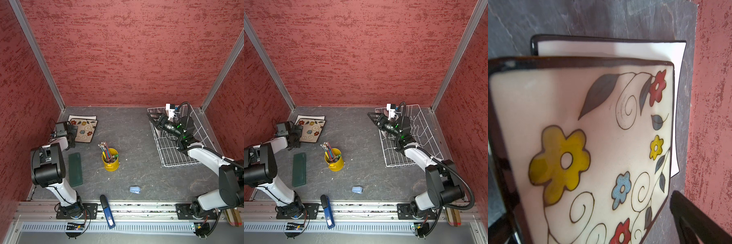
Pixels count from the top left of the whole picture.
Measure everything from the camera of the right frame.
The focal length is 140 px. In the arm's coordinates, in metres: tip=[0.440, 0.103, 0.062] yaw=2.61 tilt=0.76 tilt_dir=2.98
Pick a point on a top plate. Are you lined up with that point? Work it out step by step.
Top plate: at (599, 137)
Going straight down, the gripper lands at: (584, 185)
Gap right in the image: about 0.017 m
Gap up in the image: about 0.033 m
Image right, in the arm's axes = (cos(yaw), sin(yaw)) = (cos(2.61), sin(2.61)) = (-0.862, 0.507)
Image up, in the arm's axes = (-sin(yaw), cos(yaw)) = (-0.507, -0.862)
Move = gap right * image right + gap up * image up = 0.017 * (-0.862, 0.507) + 0.033 * (-0.507, -0.862) = (-0.031, -0.020) m
New position = tip + move = (0.440, 0.103) + (-0.031, -0.020) = (0.409, 0.083) m
Length of the move = sqrt((-0.031)^2 + (-0.020)^2) = 0.037 m
Lined up (within 0.02 m)? 0.037 >= 0.02, so no
